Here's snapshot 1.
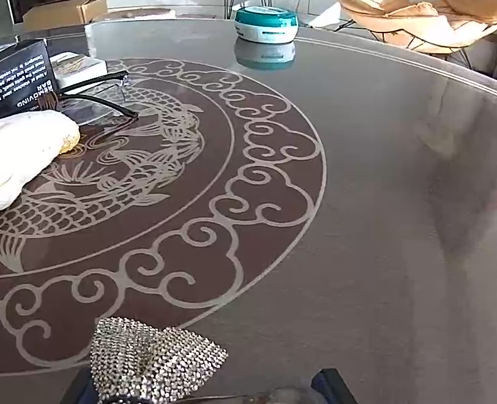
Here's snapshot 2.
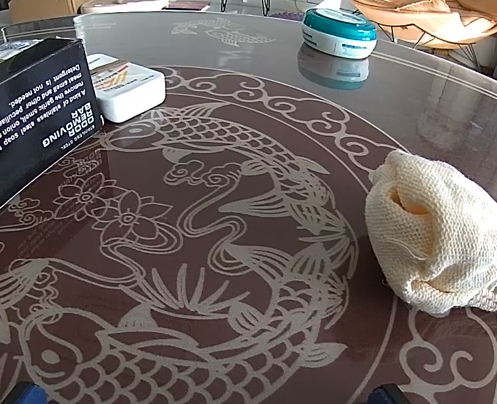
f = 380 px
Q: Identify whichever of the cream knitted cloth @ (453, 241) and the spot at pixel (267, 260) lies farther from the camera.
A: spot at pixel (267, 260)
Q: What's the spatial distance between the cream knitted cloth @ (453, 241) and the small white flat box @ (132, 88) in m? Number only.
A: 0.193
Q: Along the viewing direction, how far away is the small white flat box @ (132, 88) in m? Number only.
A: 0.219
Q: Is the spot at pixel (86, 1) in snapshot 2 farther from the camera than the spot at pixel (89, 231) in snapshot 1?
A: Yes.
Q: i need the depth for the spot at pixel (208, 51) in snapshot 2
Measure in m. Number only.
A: 0.321
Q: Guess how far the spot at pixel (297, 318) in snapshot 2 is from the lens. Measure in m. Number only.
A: 0.132
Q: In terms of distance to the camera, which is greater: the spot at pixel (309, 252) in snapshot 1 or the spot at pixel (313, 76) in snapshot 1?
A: spot at pixel (313, 76) in snapshot 1
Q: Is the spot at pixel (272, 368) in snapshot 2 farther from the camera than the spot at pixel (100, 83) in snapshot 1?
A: No.
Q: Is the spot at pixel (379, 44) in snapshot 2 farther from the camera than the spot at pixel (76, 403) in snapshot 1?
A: Yes.
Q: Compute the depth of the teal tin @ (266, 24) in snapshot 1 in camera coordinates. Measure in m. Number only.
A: 0.403
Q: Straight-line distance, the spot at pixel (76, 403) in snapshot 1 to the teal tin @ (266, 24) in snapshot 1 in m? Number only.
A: 0.421
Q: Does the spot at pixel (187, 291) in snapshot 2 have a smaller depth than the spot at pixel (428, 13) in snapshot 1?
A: Yes.
